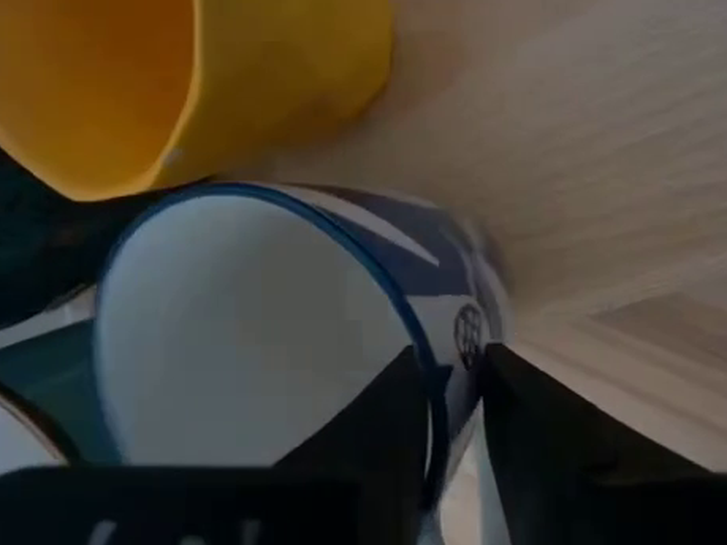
**Question:** distance from camera to the point at (21, 73)?
a. 15.2 centimeters
b. 24.9 centimeters
**Answer:** a.

**Question:** In this picture, how far from the camera is the point at (548, 111)?
a. 15.9 centimeters
b. 23.1 centimeters
**Answer:** a.

**Question:** Now determine: the point at (65, 398) or the point at (513, 259), which is farther from the camera?
a. the point at (65, 398)
b. the point at (513, 259)
**Answer:** b.

